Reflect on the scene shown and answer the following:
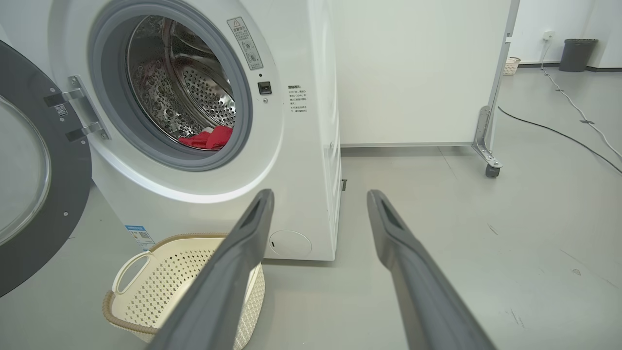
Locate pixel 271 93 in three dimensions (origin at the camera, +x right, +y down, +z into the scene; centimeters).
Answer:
(-6.6, -16.3, 40.2)

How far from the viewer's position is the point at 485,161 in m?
0.973

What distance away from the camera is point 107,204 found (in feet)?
3.258

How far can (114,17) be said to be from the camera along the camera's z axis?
1.215ft

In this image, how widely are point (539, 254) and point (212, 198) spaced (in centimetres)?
81.4

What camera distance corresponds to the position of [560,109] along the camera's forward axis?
51.92 inches

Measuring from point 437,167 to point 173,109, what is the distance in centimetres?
98.5

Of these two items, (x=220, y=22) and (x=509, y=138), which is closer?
(x=220, y=22)

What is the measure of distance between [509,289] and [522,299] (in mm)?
28

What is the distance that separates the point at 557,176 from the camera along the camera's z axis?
832 millimetres

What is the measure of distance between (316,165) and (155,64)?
60.4 cm

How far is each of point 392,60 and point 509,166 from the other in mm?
617

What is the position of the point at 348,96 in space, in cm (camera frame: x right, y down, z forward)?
(14.2, -36.3, 91.5)

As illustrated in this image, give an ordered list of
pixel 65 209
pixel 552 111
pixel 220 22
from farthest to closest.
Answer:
1. pixel 552 111
2. pixel 65 209
3. pixel 220 22

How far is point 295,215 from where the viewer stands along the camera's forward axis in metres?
0.526

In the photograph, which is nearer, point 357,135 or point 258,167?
point 258,167

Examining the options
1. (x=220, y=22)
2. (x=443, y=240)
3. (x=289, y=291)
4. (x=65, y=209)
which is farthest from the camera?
(x=443, y=240)

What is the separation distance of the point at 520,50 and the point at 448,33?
2.180 meters

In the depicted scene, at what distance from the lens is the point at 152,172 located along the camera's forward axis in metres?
0.534

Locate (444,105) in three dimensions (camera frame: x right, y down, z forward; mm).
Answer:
(499, -320, 889)

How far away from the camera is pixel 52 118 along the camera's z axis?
1.320ft

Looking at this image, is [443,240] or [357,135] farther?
[357,135]

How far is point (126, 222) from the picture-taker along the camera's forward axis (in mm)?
617
